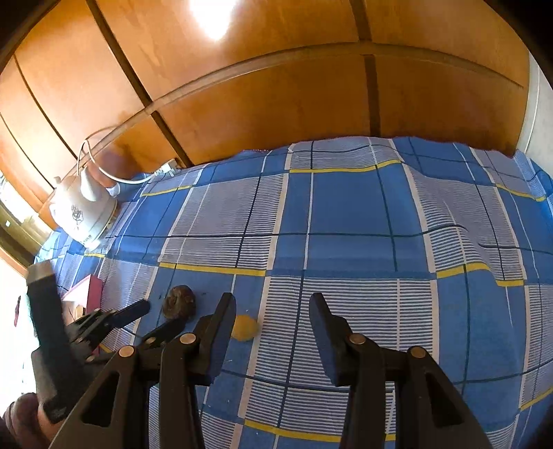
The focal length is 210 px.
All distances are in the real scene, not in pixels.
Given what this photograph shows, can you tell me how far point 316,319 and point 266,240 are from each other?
153mm

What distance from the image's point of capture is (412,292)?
0.538ft

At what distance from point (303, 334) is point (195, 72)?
0.393 meters

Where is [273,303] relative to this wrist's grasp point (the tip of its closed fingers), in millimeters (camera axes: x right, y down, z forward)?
(1, 24, 72)

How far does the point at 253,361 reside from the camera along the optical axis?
0.175 metres

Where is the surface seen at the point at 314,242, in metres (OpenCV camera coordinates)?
(0.045, 0.001, 0.224)

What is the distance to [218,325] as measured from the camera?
8.6 cm

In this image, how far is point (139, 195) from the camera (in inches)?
16.47

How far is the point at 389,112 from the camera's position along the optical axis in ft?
0.855

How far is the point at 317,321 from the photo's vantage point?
3.83 inches

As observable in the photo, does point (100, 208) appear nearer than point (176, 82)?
No

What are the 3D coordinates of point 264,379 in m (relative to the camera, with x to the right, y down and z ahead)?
(-0.007, 0.124, 0.162)

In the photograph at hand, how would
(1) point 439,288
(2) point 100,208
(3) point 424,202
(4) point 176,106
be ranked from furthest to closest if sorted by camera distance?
(2) point 100,208, (4) point 176,106, (3) point 424,202, (1) point 439,288

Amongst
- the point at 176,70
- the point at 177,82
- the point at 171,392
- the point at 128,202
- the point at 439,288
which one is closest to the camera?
the point at 171,392

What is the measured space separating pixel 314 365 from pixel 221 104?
387 mm

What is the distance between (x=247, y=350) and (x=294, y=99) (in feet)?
1.137

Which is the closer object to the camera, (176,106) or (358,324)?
(358,324)

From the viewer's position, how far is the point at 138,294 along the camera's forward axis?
25.7 cm

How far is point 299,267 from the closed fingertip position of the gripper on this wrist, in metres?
0.089

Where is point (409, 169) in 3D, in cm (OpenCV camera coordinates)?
(17.4, -9.1, 21.8)

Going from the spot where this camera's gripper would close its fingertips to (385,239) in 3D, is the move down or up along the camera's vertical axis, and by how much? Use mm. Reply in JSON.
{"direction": "up", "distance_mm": 39}

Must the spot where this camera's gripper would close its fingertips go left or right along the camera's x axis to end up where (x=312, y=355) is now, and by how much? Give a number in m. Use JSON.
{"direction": "right", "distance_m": 0.034}

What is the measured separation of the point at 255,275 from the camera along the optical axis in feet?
0.736

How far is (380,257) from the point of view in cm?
19.2

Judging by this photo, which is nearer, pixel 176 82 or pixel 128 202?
pixel 176 82

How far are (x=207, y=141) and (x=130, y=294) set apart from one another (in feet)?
1.007

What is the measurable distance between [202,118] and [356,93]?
267mm
